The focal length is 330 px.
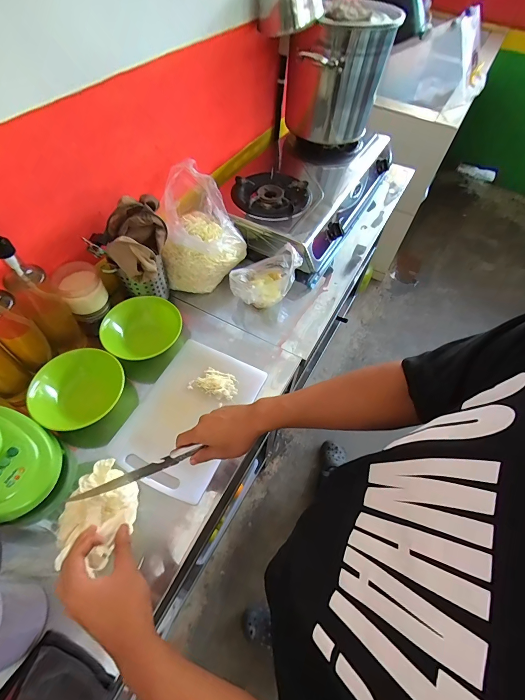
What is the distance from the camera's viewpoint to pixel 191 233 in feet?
2.540

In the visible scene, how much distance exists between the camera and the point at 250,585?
3.760ft

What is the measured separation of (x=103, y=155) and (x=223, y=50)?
0.472 m

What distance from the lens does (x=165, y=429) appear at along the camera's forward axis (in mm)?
650

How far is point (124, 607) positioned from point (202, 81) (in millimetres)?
1154

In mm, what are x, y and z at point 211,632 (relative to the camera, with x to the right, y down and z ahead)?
(-167, 922, 1068)

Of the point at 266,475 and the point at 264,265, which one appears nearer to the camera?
the point at 264,265

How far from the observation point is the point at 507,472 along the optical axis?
0.718ft

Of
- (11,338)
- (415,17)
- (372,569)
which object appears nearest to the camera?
(372,569)

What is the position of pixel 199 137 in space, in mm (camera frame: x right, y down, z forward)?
(-197, -665, 1023)

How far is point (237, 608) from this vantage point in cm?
110.5

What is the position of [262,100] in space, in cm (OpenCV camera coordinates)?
(0.1, -77.5, 101.4)

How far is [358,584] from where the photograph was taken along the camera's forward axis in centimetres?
30.6

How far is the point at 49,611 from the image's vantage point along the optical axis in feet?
1.614

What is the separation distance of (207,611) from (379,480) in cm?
110.3

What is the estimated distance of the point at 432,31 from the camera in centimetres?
122.4

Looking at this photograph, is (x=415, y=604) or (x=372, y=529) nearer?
(x=415, y=604)

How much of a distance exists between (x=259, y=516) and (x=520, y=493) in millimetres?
1220

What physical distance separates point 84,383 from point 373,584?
1.931 feet

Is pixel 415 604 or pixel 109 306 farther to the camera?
pixel 109 306

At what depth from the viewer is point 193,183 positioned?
811 millimetres

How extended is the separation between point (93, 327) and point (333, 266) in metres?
0.704

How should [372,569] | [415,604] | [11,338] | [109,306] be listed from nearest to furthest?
[415,604] → [372,569] → [11,338] → [109,306]
